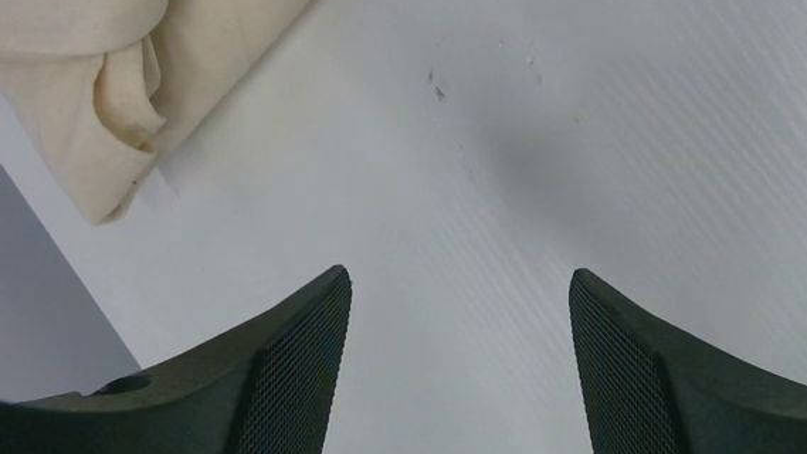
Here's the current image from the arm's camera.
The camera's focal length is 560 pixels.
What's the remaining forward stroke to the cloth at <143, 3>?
Close to 0.102 metres.
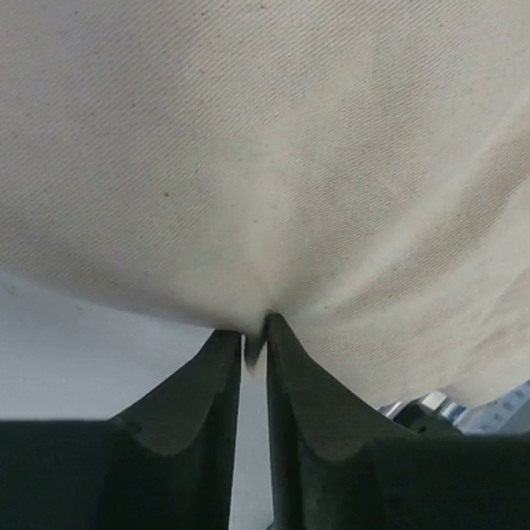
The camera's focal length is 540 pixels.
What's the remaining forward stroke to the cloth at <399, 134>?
Close to 0.042 metres.
